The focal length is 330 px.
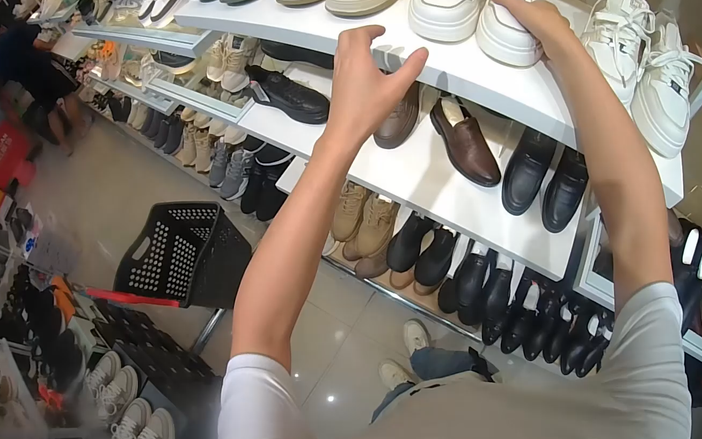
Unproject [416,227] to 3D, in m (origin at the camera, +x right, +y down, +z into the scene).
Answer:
(0.205, 0.026, 1.031)

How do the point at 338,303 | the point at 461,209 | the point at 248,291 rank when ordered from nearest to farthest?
1. the point at 248,291
2. the point at 461,209
3. the point at 338,303

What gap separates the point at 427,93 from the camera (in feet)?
2.781

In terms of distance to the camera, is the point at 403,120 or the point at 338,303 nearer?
the point at 403,120

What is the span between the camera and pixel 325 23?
443 millimetres

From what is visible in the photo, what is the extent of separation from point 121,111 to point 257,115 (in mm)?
1542

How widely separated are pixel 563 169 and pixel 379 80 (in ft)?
1.886

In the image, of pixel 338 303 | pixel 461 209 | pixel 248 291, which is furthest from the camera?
pixel 338 303

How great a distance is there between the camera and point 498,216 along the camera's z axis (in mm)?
704

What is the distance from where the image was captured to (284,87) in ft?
2.678

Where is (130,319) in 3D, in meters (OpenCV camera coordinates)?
(-1.062, 0.502, 1.294)

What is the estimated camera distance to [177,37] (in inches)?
27.91

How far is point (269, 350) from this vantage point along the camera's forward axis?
309mm

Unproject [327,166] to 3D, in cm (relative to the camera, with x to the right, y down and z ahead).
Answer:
(-2.2, -5.0, 31.1)

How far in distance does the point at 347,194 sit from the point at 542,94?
776 millimetres

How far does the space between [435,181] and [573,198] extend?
33.9 cm

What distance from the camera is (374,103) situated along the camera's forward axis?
29.6 centimetres

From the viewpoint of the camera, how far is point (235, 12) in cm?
49.2

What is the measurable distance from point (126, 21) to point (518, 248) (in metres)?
1.429

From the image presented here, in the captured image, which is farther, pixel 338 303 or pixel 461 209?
pixel 338 303

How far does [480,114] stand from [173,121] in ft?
5.080

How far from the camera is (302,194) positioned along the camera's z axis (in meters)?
0.317
